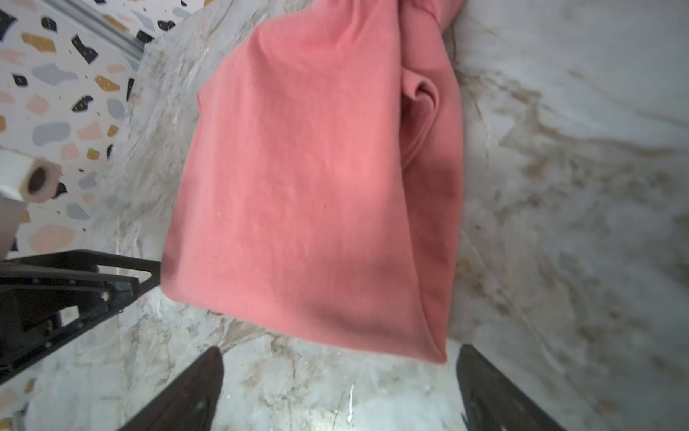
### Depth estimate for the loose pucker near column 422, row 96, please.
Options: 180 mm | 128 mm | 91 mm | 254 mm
128 mm

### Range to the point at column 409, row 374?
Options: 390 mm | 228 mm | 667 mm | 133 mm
133 mm

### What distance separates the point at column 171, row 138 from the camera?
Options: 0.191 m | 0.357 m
0.357 m

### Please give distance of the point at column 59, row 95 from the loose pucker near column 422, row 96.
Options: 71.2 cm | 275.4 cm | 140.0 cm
71.2 cm

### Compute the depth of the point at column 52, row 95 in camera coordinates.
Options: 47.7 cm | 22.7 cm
47.7 cm

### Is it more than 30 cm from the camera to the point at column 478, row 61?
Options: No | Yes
No

